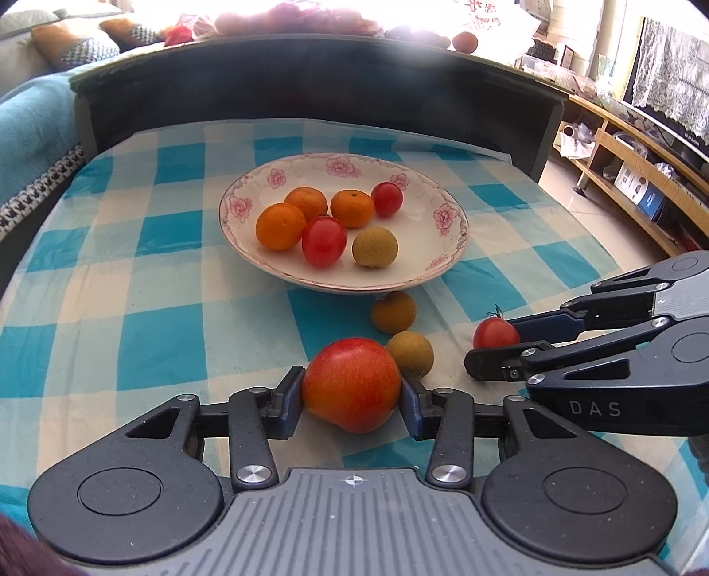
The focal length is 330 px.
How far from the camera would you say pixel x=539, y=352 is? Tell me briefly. The camera is 13.0 centimeters from pixel x=539, y=352.
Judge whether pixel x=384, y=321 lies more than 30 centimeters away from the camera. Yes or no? No.
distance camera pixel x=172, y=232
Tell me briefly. 23.9 centimeters or so.
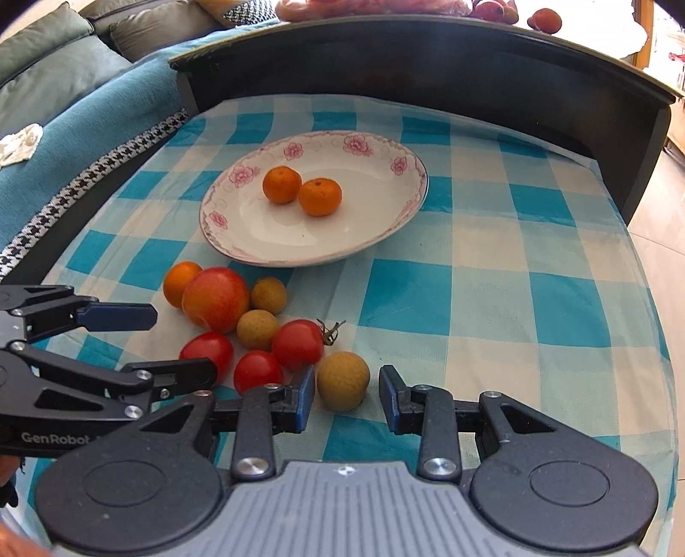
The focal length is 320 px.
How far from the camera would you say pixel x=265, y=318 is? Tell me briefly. The camera is 18.3 centimeters from pixel x=265, y=318.
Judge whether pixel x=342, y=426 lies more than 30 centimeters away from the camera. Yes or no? No.
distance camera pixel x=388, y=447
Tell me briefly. 14.8 centimeters or so.
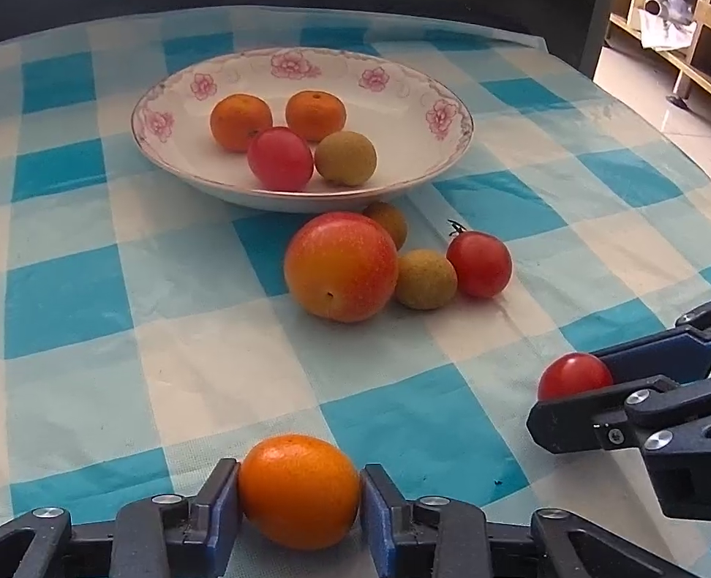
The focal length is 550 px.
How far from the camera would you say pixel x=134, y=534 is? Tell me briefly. The camera is 8.2 centimeters from pixel x=134, y=534.
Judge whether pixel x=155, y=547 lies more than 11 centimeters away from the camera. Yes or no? No.
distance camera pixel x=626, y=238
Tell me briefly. 27.9 centimeters or so.
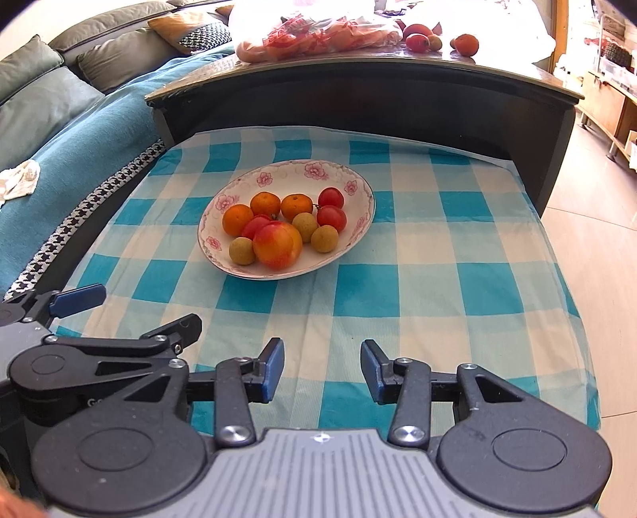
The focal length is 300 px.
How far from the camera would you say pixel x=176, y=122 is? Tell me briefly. The camera is 40.9 centimeters from pixel x=176, y=122.
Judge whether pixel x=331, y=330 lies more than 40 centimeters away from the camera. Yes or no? No.
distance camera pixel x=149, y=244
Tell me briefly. 33.3 centimeters or so.
